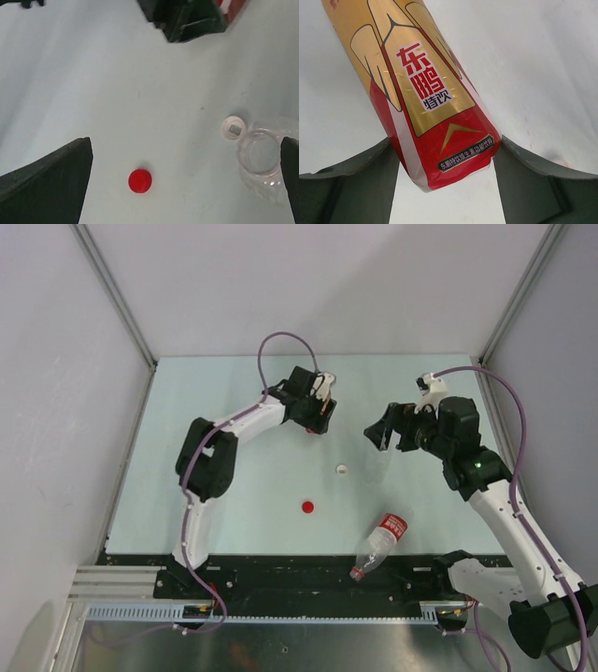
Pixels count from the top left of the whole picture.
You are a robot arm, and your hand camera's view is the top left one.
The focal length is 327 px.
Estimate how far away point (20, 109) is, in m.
0.590
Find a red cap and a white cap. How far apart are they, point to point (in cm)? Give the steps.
Red cap: pixel (140, 181), depth ≈ 44.2 cm
White cap: pixel (233, 127), depth ≈ 41.1 cm
Offset across the image ≈ 14.3 cm
Depth offset = 44.2 - 41.1 = 3.1 cm
Straight-line distance = sqrt(offset across the image^2 + depth offset^2) = sqrt(14.3^2 + 3.1^2) = 14.6 cm
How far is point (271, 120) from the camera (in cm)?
39.4
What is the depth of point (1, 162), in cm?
58.0
